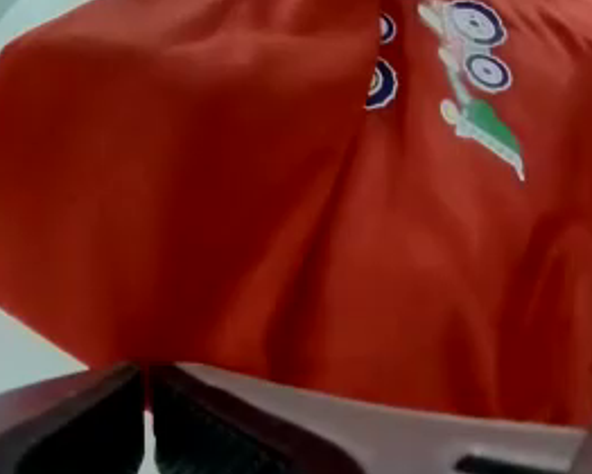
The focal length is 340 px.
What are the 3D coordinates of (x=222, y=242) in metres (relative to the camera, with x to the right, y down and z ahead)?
(-0.024, 0.002, 0.114)

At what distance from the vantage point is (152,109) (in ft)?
0.327

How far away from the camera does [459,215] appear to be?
0.151 meters

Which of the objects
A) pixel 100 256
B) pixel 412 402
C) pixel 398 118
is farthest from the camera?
pixel 398 118

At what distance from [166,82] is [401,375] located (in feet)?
0.442

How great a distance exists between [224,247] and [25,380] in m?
0.106

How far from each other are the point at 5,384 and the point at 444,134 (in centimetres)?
22.9

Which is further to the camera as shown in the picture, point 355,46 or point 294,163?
point 355,46

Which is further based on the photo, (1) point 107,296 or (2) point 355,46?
(2) point 355,46

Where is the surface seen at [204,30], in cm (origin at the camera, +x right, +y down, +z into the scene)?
(-3.2, -8.7, 12.6)

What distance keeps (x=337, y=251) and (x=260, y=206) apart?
3.5cm

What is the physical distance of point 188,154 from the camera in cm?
10.4

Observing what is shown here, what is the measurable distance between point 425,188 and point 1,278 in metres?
0.176

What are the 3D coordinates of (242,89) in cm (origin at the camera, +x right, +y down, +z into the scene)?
(-1.6, -5.1, 11.1)

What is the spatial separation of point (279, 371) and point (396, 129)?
0.114 metres

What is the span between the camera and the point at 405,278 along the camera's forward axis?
138 mm

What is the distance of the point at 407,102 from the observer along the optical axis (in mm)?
166

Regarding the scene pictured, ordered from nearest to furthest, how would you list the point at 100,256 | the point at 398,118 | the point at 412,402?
the point at 100,256, the point at 412,402, the point at 398,118

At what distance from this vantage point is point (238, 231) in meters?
0.117

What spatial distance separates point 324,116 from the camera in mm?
134

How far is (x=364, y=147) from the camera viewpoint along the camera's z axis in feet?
0.503

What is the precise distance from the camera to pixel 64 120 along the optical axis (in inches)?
3.64

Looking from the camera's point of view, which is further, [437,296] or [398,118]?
[398,118]
